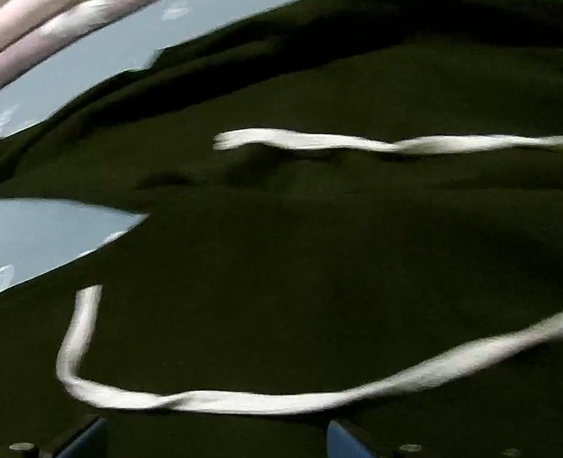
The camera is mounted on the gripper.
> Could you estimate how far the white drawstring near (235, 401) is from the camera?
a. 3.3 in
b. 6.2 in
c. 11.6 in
b. 6.2 in
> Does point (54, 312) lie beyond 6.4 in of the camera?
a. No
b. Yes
b. Yes
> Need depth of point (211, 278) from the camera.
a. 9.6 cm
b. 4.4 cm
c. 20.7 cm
c. 20.7 cm
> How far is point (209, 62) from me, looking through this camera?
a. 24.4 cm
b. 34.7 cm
b. 34.7 cm
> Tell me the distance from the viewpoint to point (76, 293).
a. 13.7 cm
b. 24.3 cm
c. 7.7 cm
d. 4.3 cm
b. 24.3 cm
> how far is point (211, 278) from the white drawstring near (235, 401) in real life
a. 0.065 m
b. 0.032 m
a. 0.065 m
